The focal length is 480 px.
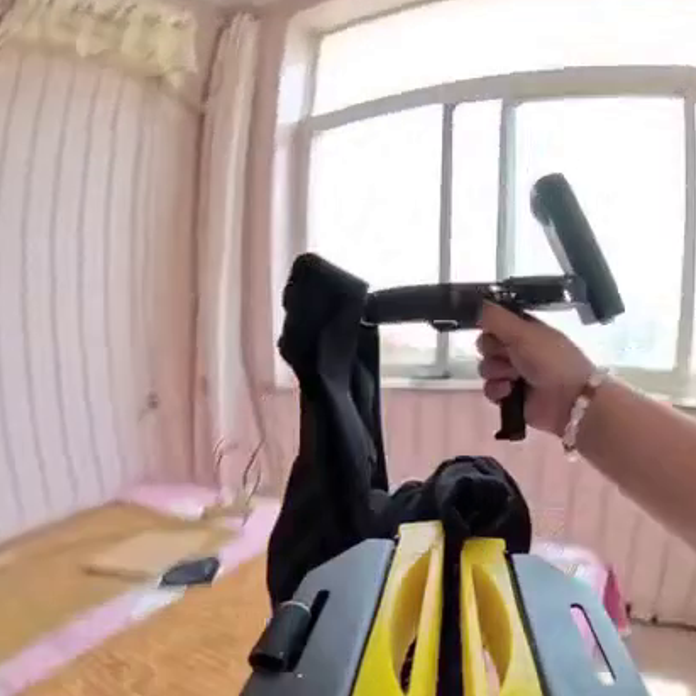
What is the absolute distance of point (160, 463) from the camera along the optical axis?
8.360 feet

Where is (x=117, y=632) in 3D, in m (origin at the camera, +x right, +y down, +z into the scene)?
(-0.631, 0.650, 1.016)

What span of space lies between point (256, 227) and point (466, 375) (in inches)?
56.38

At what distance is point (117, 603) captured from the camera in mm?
1161

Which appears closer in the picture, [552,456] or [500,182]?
[552,456]

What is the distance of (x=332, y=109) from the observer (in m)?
2.69

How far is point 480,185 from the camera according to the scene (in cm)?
221.7

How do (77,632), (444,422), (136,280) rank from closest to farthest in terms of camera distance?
(77,632), (444,422), (136,280)

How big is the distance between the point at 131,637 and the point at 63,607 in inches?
13.68

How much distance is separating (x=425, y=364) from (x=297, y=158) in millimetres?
1444

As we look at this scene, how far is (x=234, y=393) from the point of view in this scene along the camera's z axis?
8.700ft

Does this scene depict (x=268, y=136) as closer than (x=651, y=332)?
No

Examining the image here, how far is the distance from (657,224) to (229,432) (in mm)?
2306

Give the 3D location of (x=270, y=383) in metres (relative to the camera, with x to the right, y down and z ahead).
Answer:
(-0.428, 0.181, 2.676)

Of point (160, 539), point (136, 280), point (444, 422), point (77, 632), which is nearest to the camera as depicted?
point (77, 632)

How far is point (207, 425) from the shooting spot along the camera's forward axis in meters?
2.64

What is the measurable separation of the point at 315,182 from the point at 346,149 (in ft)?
0.80

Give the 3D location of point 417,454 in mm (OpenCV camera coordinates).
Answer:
(318, 488, 2170)

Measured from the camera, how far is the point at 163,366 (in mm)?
2635

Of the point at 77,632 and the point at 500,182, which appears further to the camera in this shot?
the point at 500,182

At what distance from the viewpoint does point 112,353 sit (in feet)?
7.83

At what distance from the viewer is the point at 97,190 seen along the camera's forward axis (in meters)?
2.33

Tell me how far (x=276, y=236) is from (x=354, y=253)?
0.44 metres
